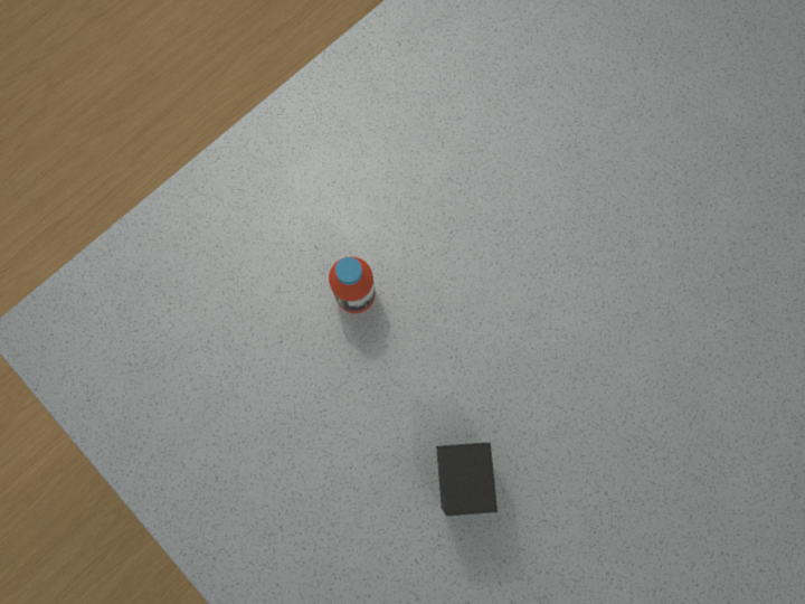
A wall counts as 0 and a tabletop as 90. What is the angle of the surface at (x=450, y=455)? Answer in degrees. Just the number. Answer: 90
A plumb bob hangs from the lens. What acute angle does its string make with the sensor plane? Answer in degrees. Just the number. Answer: 76
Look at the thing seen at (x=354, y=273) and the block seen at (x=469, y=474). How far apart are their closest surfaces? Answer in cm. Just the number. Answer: 20
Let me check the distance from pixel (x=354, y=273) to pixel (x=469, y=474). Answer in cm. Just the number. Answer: 26
